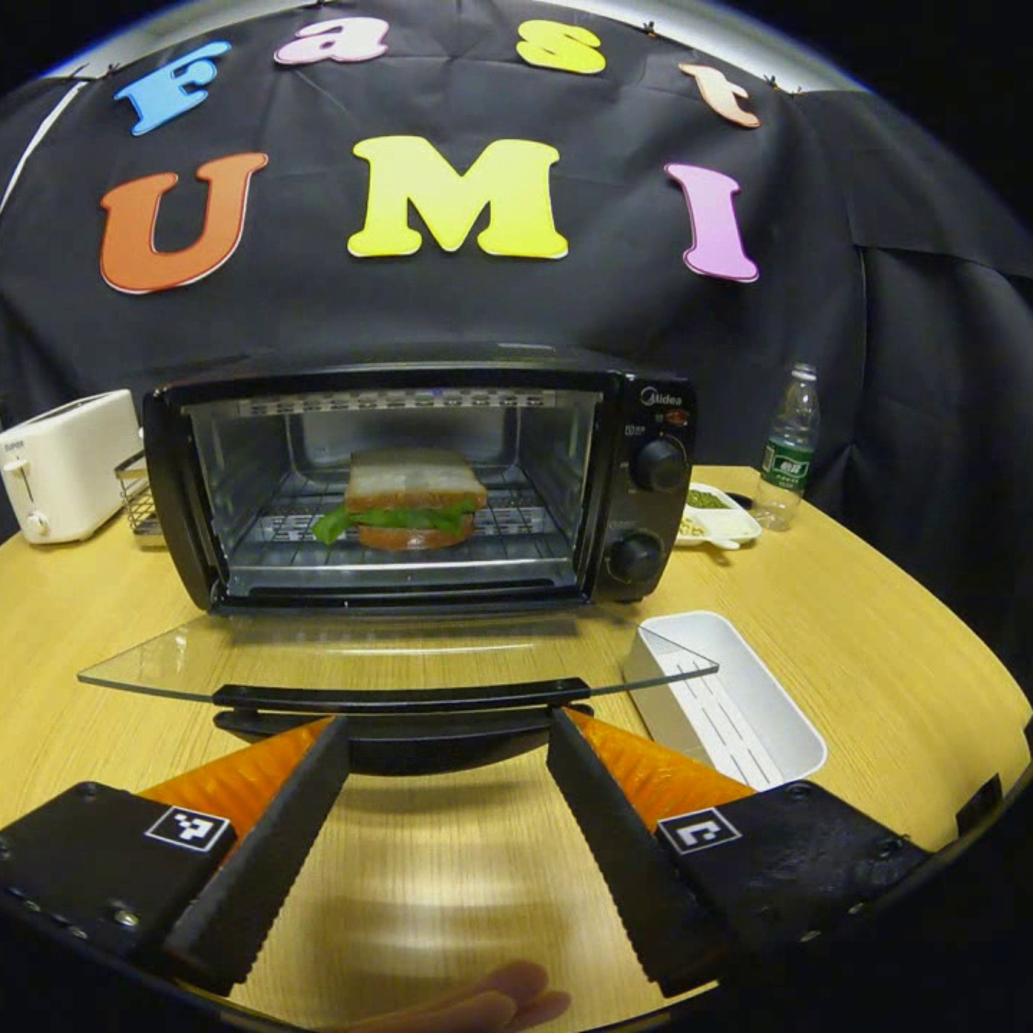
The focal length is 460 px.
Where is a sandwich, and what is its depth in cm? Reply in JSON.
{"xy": [415, 497], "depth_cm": 31.5}
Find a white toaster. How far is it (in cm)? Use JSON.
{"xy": [71, 492], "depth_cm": 38.0}
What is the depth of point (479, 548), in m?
0.329
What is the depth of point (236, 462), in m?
0.316
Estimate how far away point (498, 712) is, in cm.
14.9
